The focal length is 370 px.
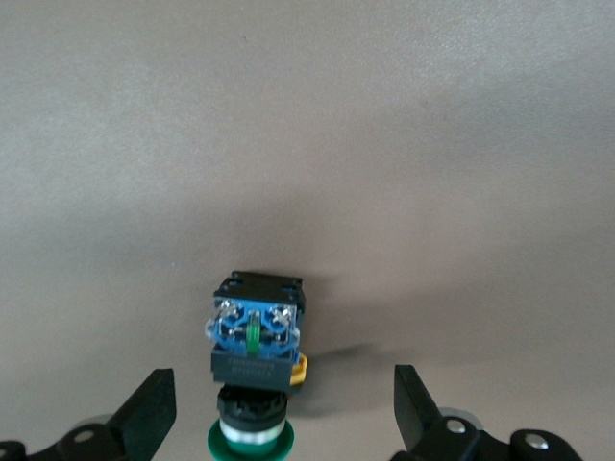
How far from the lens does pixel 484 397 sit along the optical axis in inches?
6.83

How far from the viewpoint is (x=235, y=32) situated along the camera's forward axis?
0.455 ft

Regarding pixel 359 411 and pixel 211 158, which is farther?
pixel 359 411

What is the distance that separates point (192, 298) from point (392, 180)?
101mm

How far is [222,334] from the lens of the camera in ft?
0.46

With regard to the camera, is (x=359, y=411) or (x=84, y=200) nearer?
(x=84, y=200)

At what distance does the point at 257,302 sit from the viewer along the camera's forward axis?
0.14 m

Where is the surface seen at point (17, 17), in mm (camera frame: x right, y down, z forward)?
(-111, -82, 141)

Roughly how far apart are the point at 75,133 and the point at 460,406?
0.687ft

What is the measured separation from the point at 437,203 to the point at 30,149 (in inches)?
6.70

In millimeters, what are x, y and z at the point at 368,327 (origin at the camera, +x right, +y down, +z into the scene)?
(26, 41, 167)

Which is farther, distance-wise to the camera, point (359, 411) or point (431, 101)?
point (359, 411)

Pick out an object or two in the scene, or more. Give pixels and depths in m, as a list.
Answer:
- green-capped button (255, 357): 0.139 m

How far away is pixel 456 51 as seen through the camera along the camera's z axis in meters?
0.14

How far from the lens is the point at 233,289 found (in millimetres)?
144

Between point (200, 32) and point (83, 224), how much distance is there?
3.73 inches

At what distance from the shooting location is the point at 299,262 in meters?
0.16

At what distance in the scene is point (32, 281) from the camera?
0.17 m
